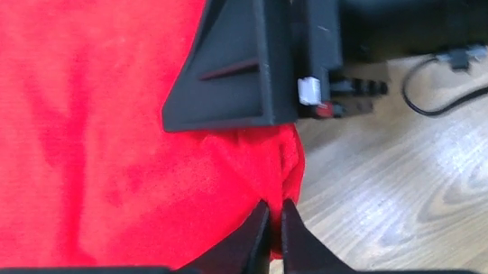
the cloth @ <103, 189> sideways distance from gripper (cm; use signs: + is right) = -10.2
remaining fingertip advance to the cloth @ <103, 189> (cm) = 3.7
